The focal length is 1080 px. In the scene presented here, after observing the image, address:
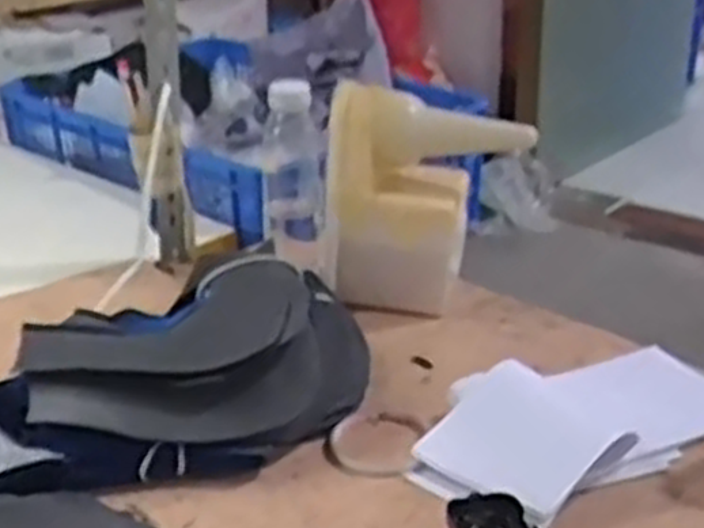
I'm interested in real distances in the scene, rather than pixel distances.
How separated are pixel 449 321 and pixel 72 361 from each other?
376 millimetres

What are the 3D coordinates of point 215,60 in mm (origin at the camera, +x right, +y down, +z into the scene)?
(-211, -314, 1671)

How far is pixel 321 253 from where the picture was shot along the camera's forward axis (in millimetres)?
1037

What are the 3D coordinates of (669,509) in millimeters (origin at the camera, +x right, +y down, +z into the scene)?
(225, 174, 765)

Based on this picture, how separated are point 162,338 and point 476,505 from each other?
10.64 inches

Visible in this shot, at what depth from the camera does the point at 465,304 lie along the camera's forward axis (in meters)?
1.052

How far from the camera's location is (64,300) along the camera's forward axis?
3.370 feet

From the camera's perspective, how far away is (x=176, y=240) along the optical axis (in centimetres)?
107.7

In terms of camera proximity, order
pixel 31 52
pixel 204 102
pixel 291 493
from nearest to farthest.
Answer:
pixel 291 493 → pixel 204 102 → pixel 31 52

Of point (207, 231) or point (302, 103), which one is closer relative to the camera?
point (302, 103)

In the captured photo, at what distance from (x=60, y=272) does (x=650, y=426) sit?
23.95 inches

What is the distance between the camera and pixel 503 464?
802mm

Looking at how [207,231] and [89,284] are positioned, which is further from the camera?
[207,231]

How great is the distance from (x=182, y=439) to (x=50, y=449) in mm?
92

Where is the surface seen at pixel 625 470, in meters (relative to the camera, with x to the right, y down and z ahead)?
(0.200, 0.151, 0.788)

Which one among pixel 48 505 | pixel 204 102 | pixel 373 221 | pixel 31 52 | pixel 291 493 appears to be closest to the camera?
pixel 48 505

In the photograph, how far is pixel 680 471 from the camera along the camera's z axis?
81.0cm

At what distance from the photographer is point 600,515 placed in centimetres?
75.2

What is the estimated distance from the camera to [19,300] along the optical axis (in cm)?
103.2

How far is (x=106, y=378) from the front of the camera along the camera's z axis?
0.788 meters

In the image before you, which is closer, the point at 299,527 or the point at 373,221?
the point at 299,527

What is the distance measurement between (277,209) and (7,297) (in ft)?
0.911

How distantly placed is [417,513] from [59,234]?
1.896ft
